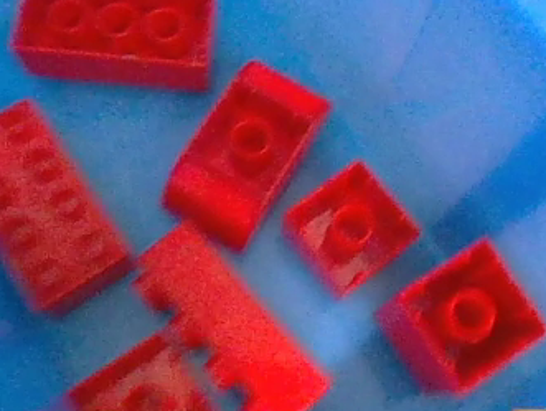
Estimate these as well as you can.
> how far is the red legos at (251, 147) from the blue bin at (515, 89) in real life
I need it in millimetres. Just the number.
96
> How far do you reckon the spot at (284, 339) is from the spot at (51, 213) in millimetres? Just the number.
82
> Give an estimate of the distance between the spot at (167, 162) and the spot at (117, 203). I need it in millimetres. Just the number.
22
> Find the distance between the blue bin at (515, 89) and the camera. I need it in millimetres. Just the number.
143
> Between the spot at (442, 66) and the red legos at (251, 147), which is nearer the lens?
spot at (442, 66)
